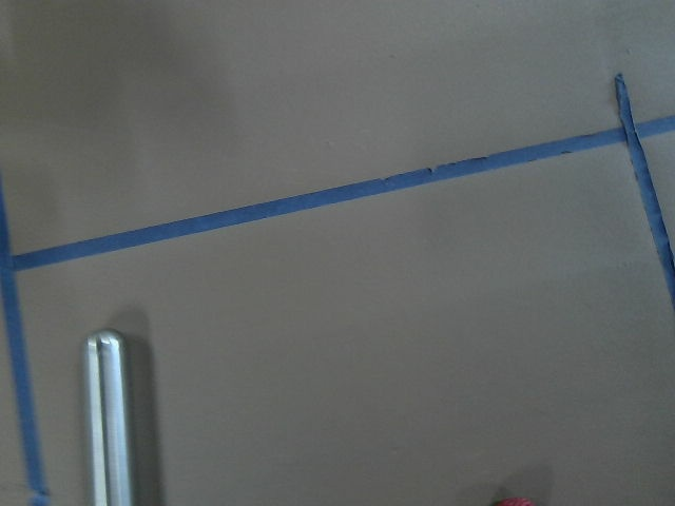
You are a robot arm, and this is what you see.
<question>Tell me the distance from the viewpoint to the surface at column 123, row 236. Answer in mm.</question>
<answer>Roughly 298 mm.</answer>
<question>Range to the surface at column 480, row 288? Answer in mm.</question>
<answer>Somewhere near 304 mm.</answer>
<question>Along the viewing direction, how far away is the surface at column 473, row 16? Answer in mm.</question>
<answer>That's 323 mm.</answer>
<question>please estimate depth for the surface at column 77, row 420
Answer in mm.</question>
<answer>Estimated at 286 mm.</answer>
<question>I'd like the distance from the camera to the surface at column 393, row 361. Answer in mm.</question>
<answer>The depth is 298 mm.</answer>
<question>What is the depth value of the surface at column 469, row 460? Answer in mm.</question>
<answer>Maybe 293 mm.</answer>
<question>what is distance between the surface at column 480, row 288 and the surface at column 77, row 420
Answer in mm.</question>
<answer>Roughly 253 mm.</answer>
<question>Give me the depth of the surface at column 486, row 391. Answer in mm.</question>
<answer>Roughly 298 mm from the viewpoint.</answer>
